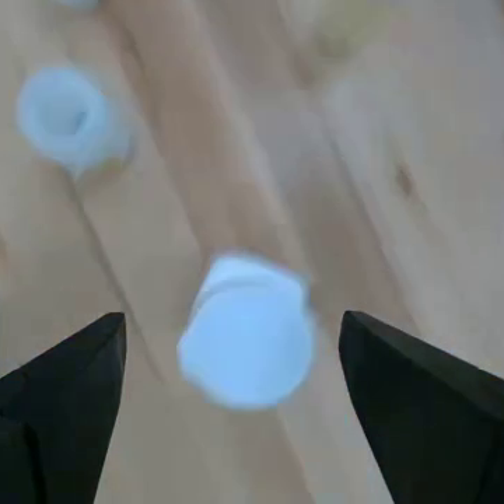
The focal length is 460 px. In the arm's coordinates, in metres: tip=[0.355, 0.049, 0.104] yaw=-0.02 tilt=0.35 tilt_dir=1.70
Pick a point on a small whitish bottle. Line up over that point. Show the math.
Small whitish bottle: pixel (247, 347)
Where the gripper would land: (233, 314)
Offset right in the image ≈ 0.004 m
Offset up in the image ≈ -0.010 m
Image right, in the arm's axes = (cos(yaw), sin(yaw)) = (cos(-0.02), sin(-0.02)) = (1.000, -0.020)
Image up, in the arm's axes = (-sin(yaw), cos(yaw)) = (0.020, 1.000)
Move = offset right · image right + offset up · image up = 0.004 · (1.000, -0.020) + (-0.010) · (0.020, 1.000) = (0.004, -0.010) m
Goal = tip + move = (0.355, 0.049) + (0.004, -0.010) = (0.359, 0.039) m
Length of the move = √(0.004² + (-0.010)²) = 0.011 m
Lined up to begin with (within 0.02 m)? 0.011 < 0.02, so yes
